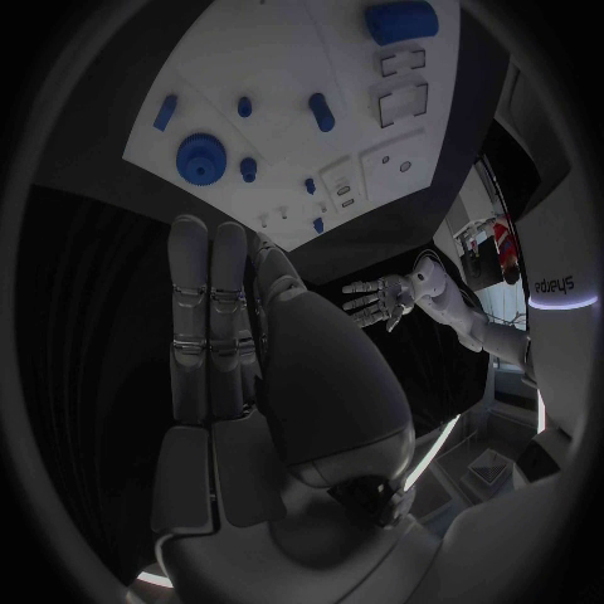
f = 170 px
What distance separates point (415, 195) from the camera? approximately 31.1 centimetres
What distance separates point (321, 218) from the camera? approximately 34.0 centimetres
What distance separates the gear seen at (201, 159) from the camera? approximately 14.3 centimetres
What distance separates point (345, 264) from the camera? approximately 64.2 centimetres
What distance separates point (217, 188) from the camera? approximately 20.5 centimetres
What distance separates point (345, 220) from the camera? approximately 36.5 centimetres
